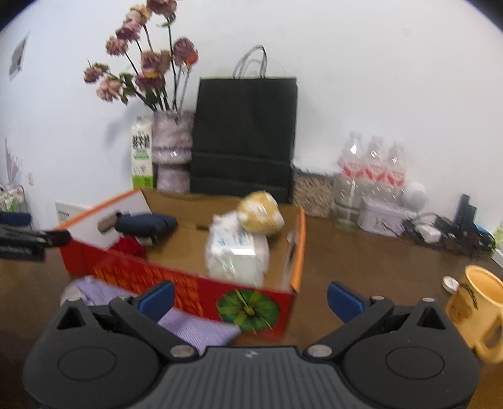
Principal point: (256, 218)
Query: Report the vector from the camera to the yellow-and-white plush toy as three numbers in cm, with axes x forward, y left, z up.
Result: [31.1, -0.9, 1.6]
